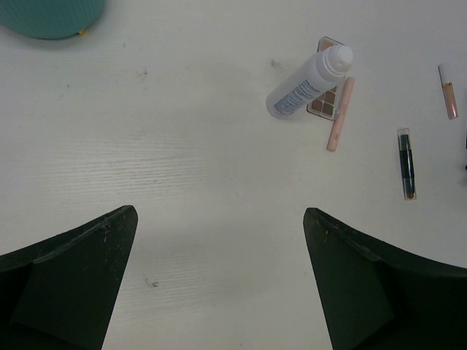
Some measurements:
[request] Which half of a mirrored copy of this photo contains the pale pink stick located at (341,114), left or right?
[reply] left
[request] If the pale pink stick located at (341,114) were pushed directly away from the centre of the photo, which way would it move in the image, left or right?
[reply] right
[request] Seen from the camera, is the motion left or right when the hand shifts sideways from where the pinkish-brown palette is to where the black stick located at (406,165) is?
[reply] right
[request] Would panning the wrist camera slightly left bring the pinkish-brown palette nearer the image centre?
[reply] no
[request] If a horizontal line swept up the image from its bottom edge, which would it touch first, the black stick located at (406,165) or the pinkish-brown palette?
[reply] the black stick
